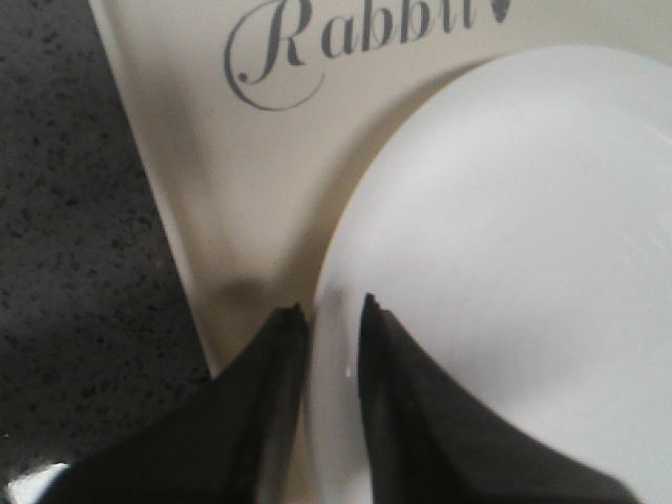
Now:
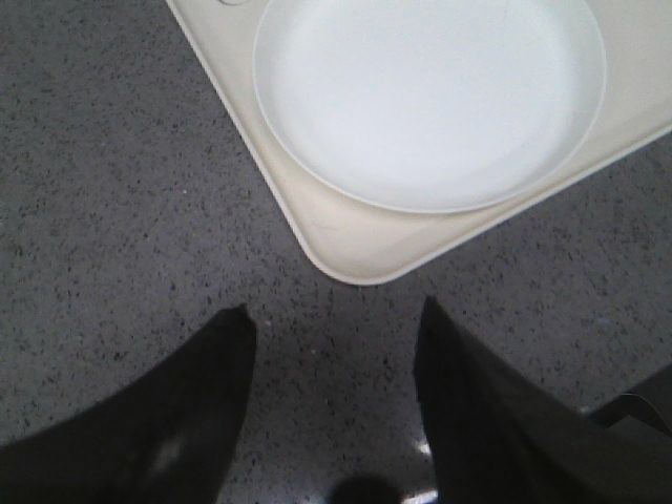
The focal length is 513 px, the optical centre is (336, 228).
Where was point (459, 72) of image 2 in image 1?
[632, 367]
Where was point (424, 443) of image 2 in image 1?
out of view
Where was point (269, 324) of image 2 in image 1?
out of view
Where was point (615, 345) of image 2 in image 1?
out of view
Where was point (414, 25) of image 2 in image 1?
[579, 251]
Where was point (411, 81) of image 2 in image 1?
[560, 370]
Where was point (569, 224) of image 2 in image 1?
out of view
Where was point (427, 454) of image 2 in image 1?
out of view
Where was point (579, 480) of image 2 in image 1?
on the gripper
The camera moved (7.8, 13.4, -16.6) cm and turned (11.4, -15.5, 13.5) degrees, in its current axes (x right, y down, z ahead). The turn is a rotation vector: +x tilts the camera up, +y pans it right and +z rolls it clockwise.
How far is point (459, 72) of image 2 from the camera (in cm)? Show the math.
In image 1: (632, 367)
Lens distortion: small
With the camera's turn undone = (632, 367) rotated by (-11.4, 15.5, -13.5) degrees = (943, 416)
Parallax in x = 943 − 459 = 484 px
Pixels from centre = 943 − 336 = 607 px
Depth = (focal length × move right − pixels from centre × move ahead) / parallax = (513 × 7.8 − 607 × (-16.6)) / 484 = (4001.4 − (-10076.2)) / 484 = 14077.6 / 484 = 29.1 cm
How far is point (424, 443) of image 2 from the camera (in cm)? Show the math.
In image 1: out of view, so can't triangulate
Estimated depth ≈ 22.8 cm
